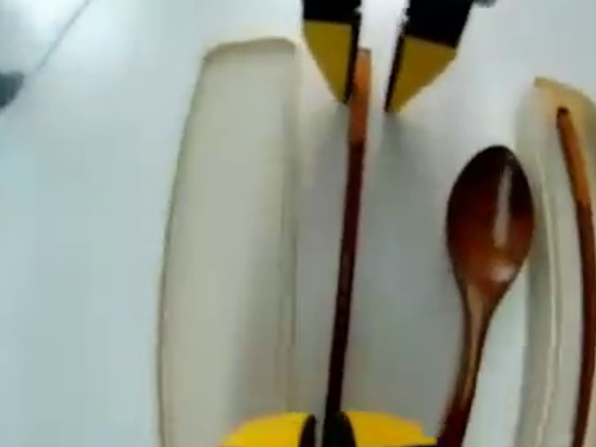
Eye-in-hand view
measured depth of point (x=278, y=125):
15 centimetres
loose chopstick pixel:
(x=346, y=269)
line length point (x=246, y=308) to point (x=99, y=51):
22 centimetres
